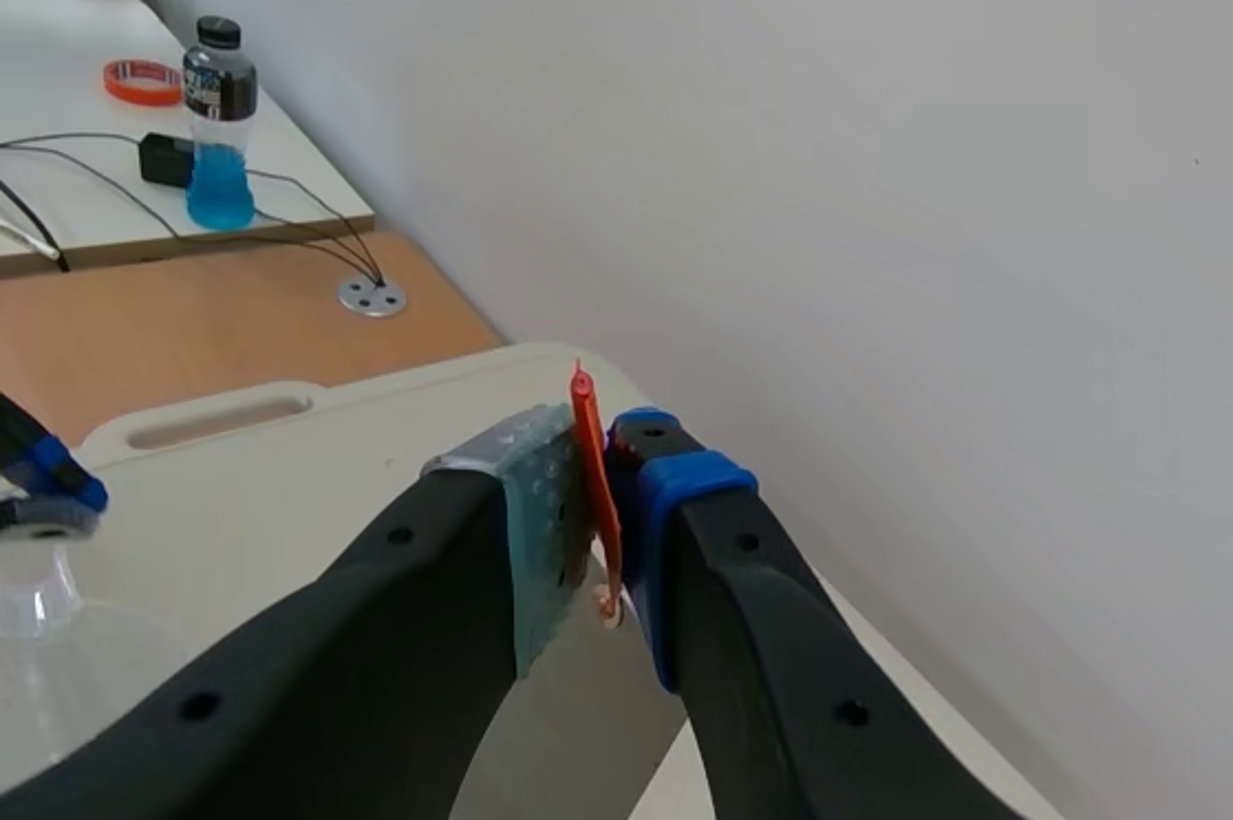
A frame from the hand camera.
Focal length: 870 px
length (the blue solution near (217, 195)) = 92 mm.
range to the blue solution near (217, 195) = 955 mm.
